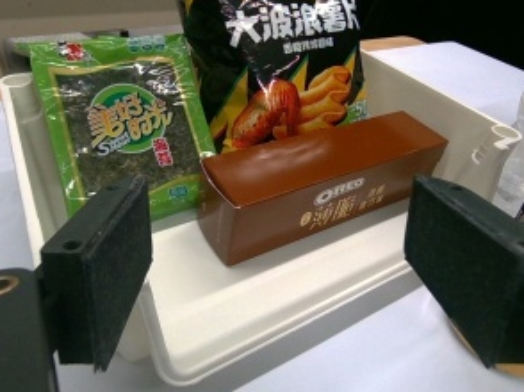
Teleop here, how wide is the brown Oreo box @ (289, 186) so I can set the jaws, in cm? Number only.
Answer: 6.6
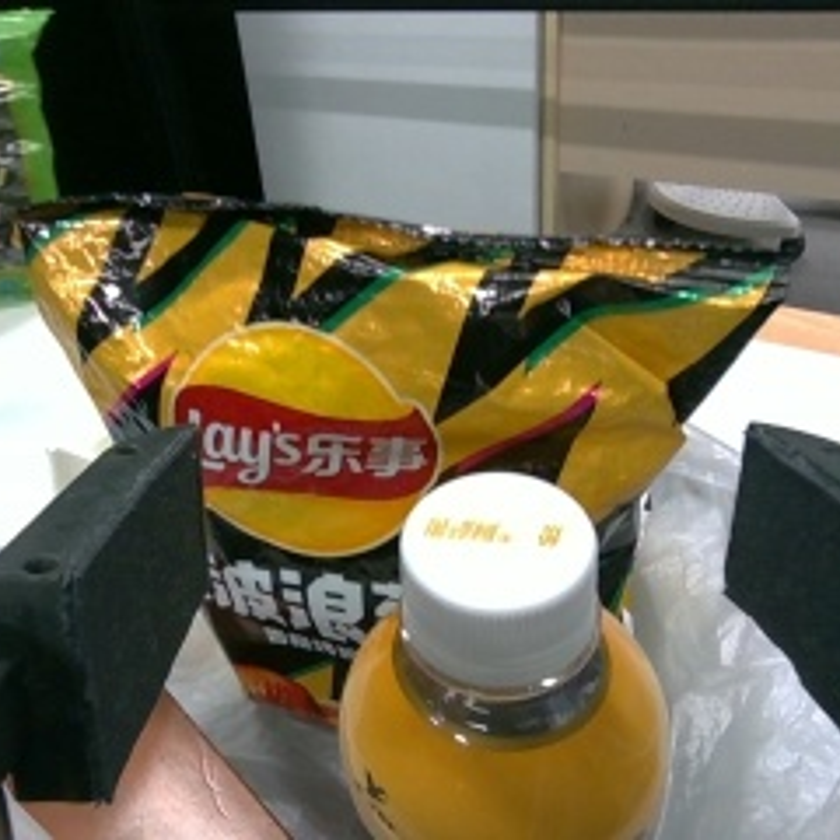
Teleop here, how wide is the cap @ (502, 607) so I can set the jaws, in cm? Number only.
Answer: 2.7
